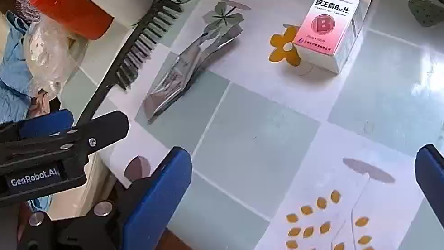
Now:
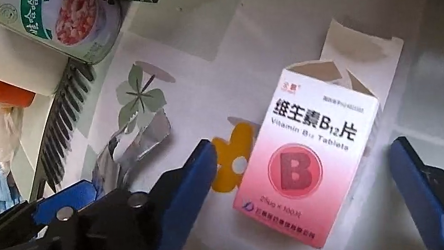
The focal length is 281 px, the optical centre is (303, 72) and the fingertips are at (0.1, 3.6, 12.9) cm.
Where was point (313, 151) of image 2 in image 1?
[331, 16]
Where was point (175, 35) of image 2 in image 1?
out of view
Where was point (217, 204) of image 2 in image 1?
[272, 68]
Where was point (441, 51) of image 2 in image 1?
out of view
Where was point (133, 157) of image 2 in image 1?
[213, 49]
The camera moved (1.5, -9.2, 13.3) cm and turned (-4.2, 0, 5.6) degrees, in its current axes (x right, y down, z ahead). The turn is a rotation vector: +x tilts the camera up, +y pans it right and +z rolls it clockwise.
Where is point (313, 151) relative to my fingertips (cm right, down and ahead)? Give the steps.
Match in image 1: (331, 16)
Lens distortion: small
With the camera's turn undone = (331, 16) rotated by (4.2, 0, -5.6) degrees = (325, -8)
Parallax in y = -8 - 151 = -159 px
Pixels from centre = -8 - 72 = -80 px
Depth = (focal length * move down - pixels from centre * move ahead) / parallax = (281 * (-9.2) - (-80) * 13.3) / (-159) = (-2585.2 - (-1064)) / (-159) = -1521.2 / (-159) = 9.6 cm
Right of the camera = (x - centre x) * depth / focal length = (313 - 303) * 9.6 / 281 = 0.3 cm
Down from the camera = (y - centre y) * depth / focal length = (151 - 72) * 9.6 / 281 = 2.7 cm
From the fingertips = (right, down, depth) - fingertips = (0.3, 2.7, 9.6) - (0.1, 3.6, 12.9) = (0.2, -0.9, -3.3) cm
Between the fingers? maybe
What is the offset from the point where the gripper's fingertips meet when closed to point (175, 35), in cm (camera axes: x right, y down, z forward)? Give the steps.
Match in image 1: out of view, so can't triangulate
Estimated depth: about 17.4 cm
Right of the camera: about -8.6 cm
Down from the camera: about -2.5 cm
From the fingertips = (right, down, depth) - fingertips = (-8.6, -2.5, 17.4) - (0.1, 3.6, 12.9) = (-8.7, -6.1, 4.5) cm
Between the fingers? no
